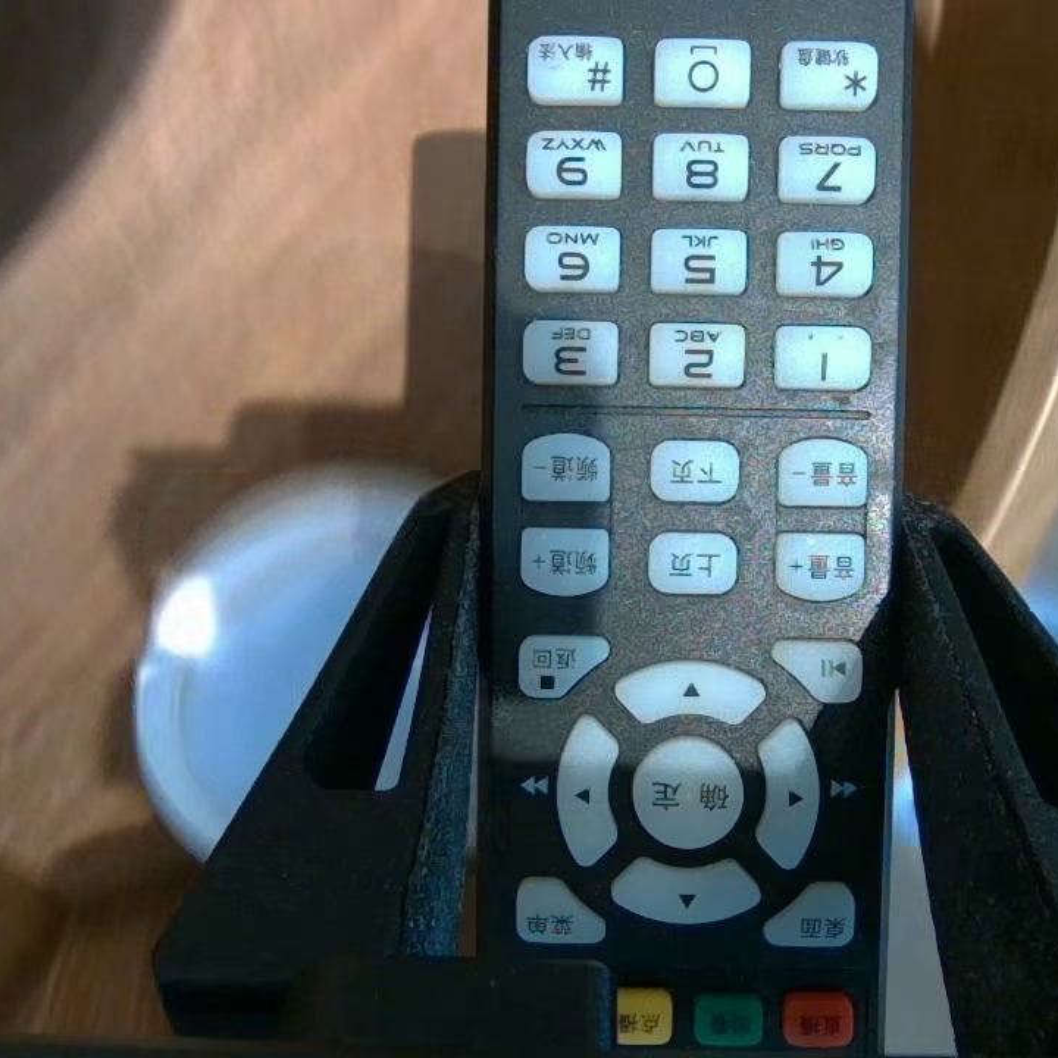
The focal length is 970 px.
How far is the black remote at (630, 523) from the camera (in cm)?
8.6
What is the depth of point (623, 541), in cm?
8.6
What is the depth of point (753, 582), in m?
0.086
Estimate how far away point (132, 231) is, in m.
0.196
